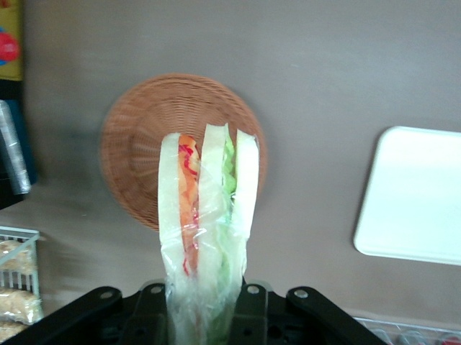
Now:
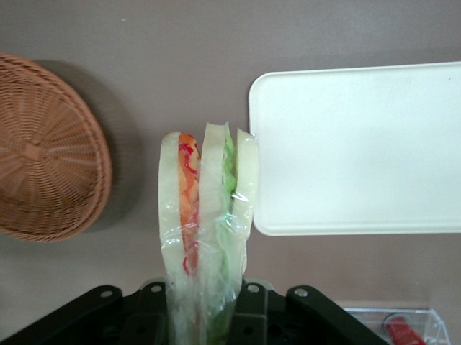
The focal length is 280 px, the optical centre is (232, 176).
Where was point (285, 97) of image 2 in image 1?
[406, 146]
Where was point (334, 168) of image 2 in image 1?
[429, 206]
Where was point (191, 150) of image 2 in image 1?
moved
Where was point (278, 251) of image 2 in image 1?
[365, 268]
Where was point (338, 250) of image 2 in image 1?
[415, 273]
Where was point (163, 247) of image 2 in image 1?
moved
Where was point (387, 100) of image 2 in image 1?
out of view
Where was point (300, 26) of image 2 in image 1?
[431, 95]
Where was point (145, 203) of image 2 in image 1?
[265, 213]
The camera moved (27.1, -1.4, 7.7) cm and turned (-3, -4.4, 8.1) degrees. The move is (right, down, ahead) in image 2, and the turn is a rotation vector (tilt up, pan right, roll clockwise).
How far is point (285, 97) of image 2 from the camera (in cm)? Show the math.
In image 1: (406, 146)
Lens distortion: small
Without the rotation = (406, 146) rotated by (3, 4.4, -8.1) degrees = (432, 102)
Shift in x = 432 - 285 = 147 px
Pixels from centre = 432 - 232 = 200 px
Depth = (focal length * move right - pixels from centre * move ahead) / shift = (280 * 27.1 - 200 * 7.7) / 147 = (7588 - 1540) / 147 = 6048 / 147 = 41.1 cm
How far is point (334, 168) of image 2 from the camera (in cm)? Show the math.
In image 1: (429, 206)
Lens distortion: small
Without the rotation = (429, 206) rotated by (3, 4.4, -8.1) degrees = (464, 161)
Shift in x = 464 - 334 = 130 px
Pixels from centre = 464 - 232 = 232 px
Depth = (focal length * move right - pixels from centre * move ahead) / shift = (280 * 27.1 - 232 * 7.7) / 130 = (7588 - 1786.4) / 130 = 5801.6 / 130 = 44.6 cm
